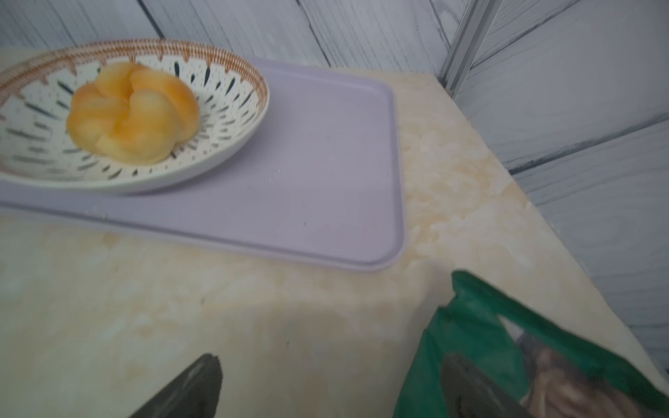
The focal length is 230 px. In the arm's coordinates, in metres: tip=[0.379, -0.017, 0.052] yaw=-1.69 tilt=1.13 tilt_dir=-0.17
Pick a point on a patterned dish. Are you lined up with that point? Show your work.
Patterned dish: pixel (225, 119)
Going straight down, the gripper lands at: (325, 372)
Offset right in the picture: about -0.100 m
Offset up in the picture: about 0.185 m
Picture right, in the arm's axes = (cos(yaw), sin(yaw)) = (cos(-1.69), sin(-1.69)) = (-0.119, -0.993)
Picture up, in the arm's axes = (-sin(yaw), cos(yaw)) = (0.993, -0.119)
Move = offset right * picture right + offset up * picture up = -0.100 * (-0.119, -0.993) + 0.185 * (0.993, -0.119) = (0.196, 0.077) m
Target = tip + move = (0.379, -0.017) + (0.196, 0.077) = (0.575, 0.060) m
Length of the move = sqrt(0.196^2 + 0.077^2) = 0.211 m
Lined up (within 0.02 m)? 0.211 >= 0.02, so no
